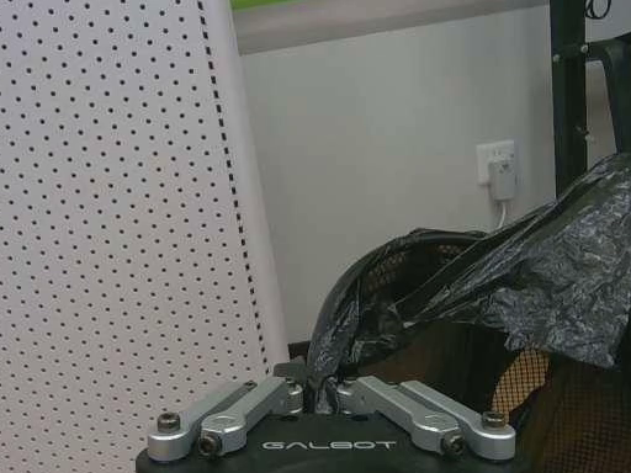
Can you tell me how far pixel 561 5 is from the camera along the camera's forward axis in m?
0.902

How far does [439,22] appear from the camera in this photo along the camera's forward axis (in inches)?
39.93

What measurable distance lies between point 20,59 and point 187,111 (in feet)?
0.540

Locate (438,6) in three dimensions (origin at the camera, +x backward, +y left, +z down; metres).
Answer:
(-1.008, -0.244, -0.460)

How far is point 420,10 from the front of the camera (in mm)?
1006

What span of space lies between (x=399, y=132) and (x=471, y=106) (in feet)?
0.522

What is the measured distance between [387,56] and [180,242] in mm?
695

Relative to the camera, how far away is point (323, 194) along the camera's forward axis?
3.452 feet

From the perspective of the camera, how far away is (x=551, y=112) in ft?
3.515

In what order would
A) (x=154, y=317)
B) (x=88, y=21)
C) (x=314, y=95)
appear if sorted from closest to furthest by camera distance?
(x=88, y=21)
(x=154, y=317)
(x=314, y=95)

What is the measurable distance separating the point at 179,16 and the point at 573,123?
29.97 inches

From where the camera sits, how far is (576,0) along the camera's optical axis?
892 mm

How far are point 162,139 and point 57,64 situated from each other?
12.0 cm

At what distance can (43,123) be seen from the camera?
1.547 ft

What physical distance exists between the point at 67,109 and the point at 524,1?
3.063 ft

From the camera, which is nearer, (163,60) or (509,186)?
(163,60)

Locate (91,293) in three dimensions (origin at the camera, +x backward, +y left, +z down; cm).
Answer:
(-50.2, 23.9, 6.1)

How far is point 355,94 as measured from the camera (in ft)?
3.354

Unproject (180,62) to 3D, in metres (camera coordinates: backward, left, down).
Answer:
(-0.475, 0.132, -0.170)

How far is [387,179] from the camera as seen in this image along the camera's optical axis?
106.1cm

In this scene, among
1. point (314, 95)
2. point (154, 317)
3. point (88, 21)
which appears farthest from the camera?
point (314, 95)

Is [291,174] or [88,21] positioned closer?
[88,21]

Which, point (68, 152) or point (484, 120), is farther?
point (484, 120)
